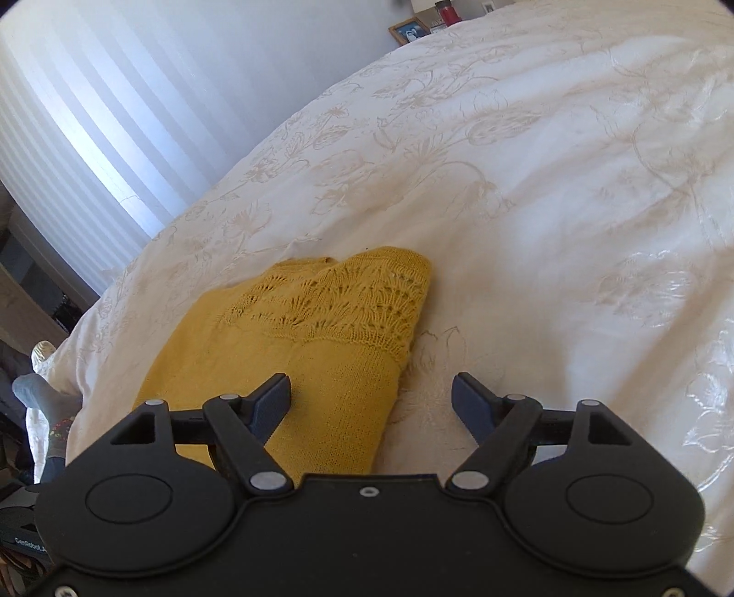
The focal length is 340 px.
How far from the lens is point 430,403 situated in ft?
0.489

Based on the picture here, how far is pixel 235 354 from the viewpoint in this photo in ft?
0.664

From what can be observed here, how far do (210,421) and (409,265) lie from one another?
134 mm

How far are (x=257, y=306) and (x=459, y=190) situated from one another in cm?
16.1

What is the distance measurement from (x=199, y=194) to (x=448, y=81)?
114.1cm

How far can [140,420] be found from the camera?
7.1 centimetres

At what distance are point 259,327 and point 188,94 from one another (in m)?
1.284

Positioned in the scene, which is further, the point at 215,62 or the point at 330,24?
the point at 330,24

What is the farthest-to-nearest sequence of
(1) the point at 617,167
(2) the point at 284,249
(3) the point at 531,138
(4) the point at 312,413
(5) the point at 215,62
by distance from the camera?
(5) the point at 215,62 > (2) the point at 284,249 > (3) the point at 531,138 > (1) the point at 617,167 > (4) the point at 312,413

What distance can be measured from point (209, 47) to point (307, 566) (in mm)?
1484

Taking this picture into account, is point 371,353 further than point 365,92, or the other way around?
point 365,92

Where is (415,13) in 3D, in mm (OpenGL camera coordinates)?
(198, 1253, -1100)

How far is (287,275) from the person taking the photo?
250mm

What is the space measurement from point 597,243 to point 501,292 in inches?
2.35

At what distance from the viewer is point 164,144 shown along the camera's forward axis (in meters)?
1.043

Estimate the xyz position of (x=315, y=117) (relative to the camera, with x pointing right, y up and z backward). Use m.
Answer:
(-0.096, 0.319, -0.538)

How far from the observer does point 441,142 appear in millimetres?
271

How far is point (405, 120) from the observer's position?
348 millimetres

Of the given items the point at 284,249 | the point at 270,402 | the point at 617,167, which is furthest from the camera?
the point at 284,249

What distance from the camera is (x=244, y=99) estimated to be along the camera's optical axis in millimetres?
1106

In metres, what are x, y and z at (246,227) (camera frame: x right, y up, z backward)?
(-0.149, 0.086, -0.387)

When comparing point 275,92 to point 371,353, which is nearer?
point 371,353

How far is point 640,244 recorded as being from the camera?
5.12 inches
